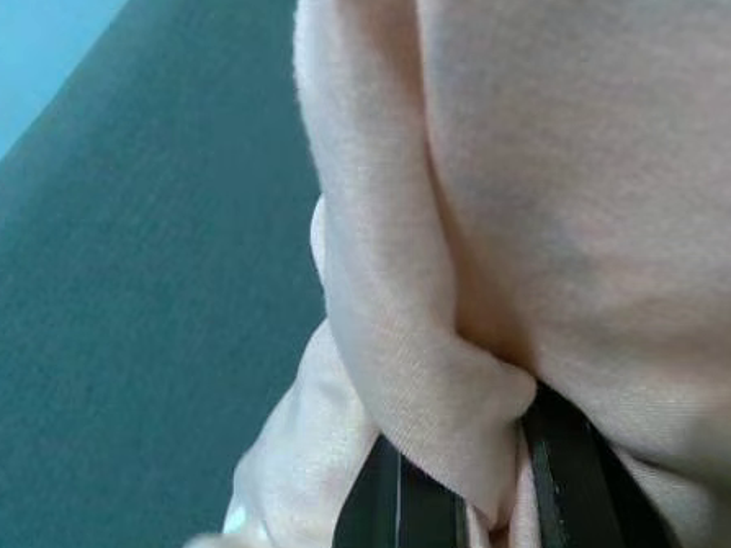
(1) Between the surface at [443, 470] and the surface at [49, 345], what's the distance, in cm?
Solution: Approx. 31.7 cm.
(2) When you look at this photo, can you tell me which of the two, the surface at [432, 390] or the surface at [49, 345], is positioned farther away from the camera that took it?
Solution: The surface at [49, 345].
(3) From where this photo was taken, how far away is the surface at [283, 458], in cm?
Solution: Approx. 11.5 cm.
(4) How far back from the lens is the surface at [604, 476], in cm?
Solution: Approx. 7.2 cm.
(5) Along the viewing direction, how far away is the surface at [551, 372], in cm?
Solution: Approx. 7.3 cm.
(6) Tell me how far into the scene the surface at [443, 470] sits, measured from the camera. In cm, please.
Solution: Approx. 6.8 cm.
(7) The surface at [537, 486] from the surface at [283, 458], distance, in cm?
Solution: Approx. 5.6 cm.
